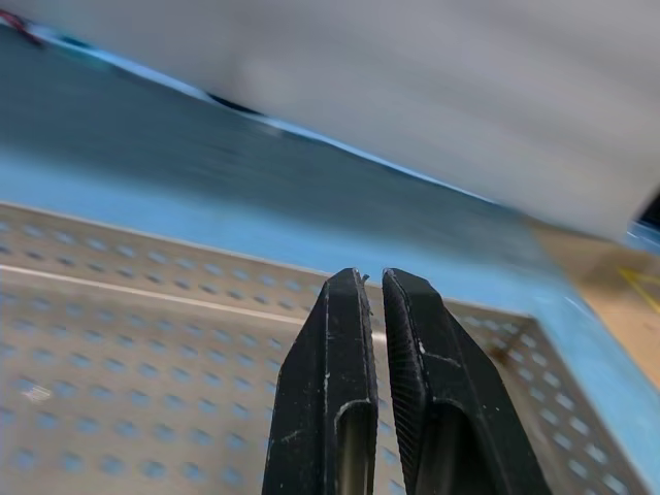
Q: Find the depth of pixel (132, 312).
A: roughly 0.202 m
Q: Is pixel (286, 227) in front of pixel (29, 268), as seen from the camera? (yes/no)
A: no
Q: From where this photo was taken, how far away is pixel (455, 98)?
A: roughly 0.451 m
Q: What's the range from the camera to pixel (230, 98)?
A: roughly 0.462 m
